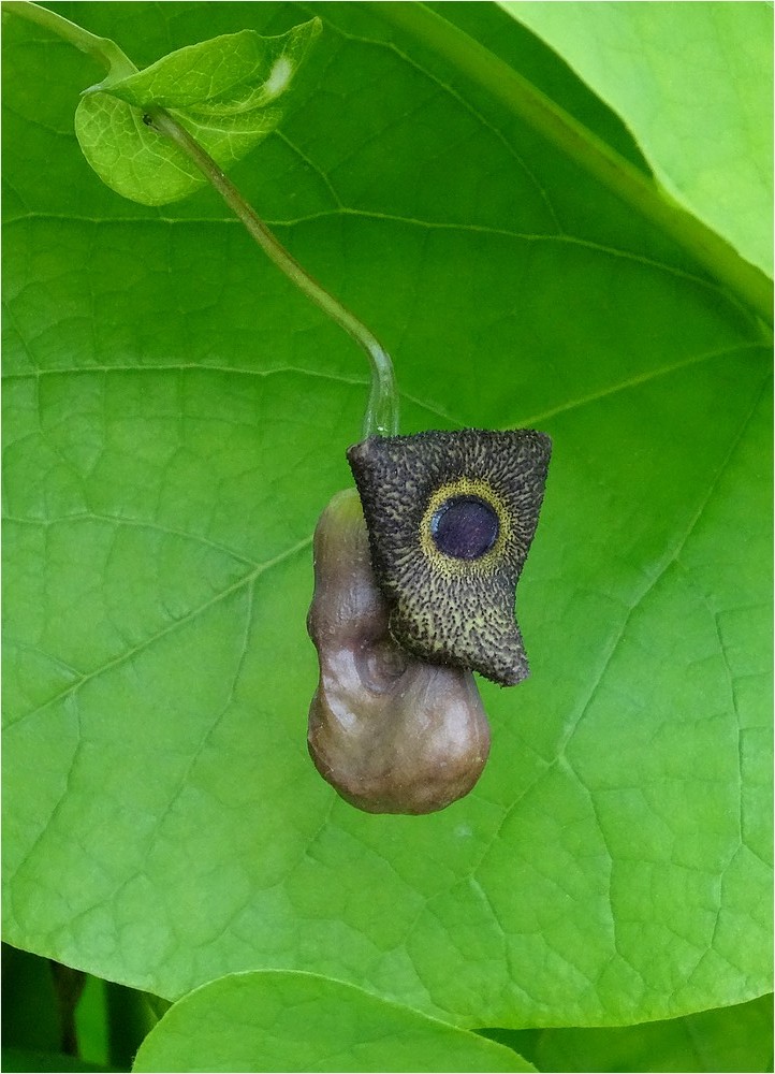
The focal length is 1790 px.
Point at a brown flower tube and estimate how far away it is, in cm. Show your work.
Location: (381, 690)
Edge pixels: (323, 512), (426, 812)
Apparent span = √((426 - 323)² + (812 - 512)²) = 317 px
Actual span ≈ 3.0 cm
Depth = focal length × actual span / apparent span = 1790 × 3.0 / 317 = 16.9 cm
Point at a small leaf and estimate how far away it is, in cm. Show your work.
Location: (198, 102)
Edge pixels: (92, 167), (318, 31)
Apparent span = √((318 - 92)² + (167 - 31)²) = 264 px
Actual span ≈ 2.5 cm
Depth = focal length × actual span / apparent span = 1790 × 2.5 / 264 = 17.0 cm
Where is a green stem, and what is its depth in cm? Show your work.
Location: (294, 273)
Edge pixels: (162, 109), (397, 431)
Apparent span = √((397 - 162)² + (431 - 109)²) = 399 px
Actual span ≈ 3.8 cm
Depth = focal length × actual span / apparent span = 1790 × 3.8 / 399 = 17.0 cm
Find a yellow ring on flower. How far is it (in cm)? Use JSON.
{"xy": [453, 561], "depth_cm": 17.1}
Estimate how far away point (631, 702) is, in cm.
20.9
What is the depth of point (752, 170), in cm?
15.8
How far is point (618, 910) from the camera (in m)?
0.207
